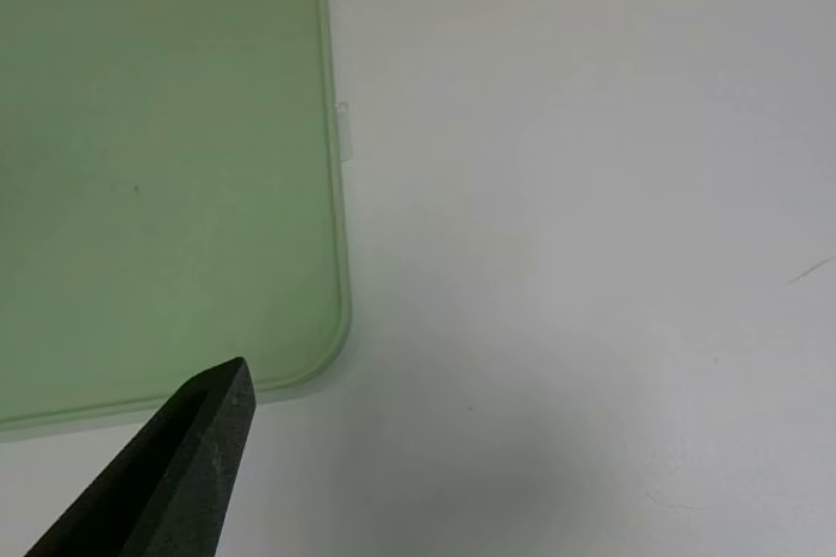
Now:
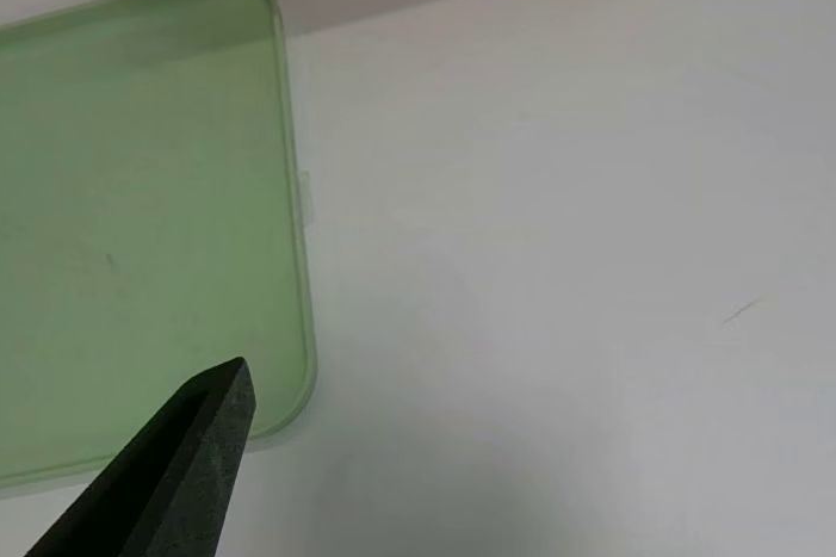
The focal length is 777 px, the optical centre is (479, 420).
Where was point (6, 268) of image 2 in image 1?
[32, 197]
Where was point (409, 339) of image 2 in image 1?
[450, 286]
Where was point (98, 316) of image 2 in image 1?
[126, 251]
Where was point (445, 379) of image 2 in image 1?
[486, 331]
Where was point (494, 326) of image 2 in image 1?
[541, 276]
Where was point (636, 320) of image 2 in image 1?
[694, 275]
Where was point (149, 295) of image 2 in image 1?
[179, 230]
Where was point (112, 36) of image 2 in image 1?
out of view
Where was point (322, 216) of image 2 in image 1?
[361, 150]
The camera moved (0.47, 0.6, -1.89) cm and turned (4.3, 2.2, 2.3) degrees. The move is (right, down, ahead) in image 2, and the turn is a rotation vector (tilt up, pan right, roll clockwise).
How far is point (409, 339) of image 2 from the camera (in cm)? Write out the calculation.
Match in image 1: (450, 286)
Lens distortion: small
With the camera's turn undone = (450, 286) rotated by (-4.3, -2.2, -2.3) degrees = (416, 347)
Parallax in y = 347 − 339 = 8 px, too small to triangulate
Depth ≈ 37.0 cm
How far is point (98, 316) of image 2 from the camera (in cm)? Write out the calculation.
Match in image 1: (126, 251)
Lens distortion: small
With the camera's turn undone = (126, 251) rotated by (-4.3, -2.2, -2.3) degrees = (89, 324)
Parallax in x = 89 − 98 = -9 px, too small to triangulate
Depth ≈ 39.5 cm
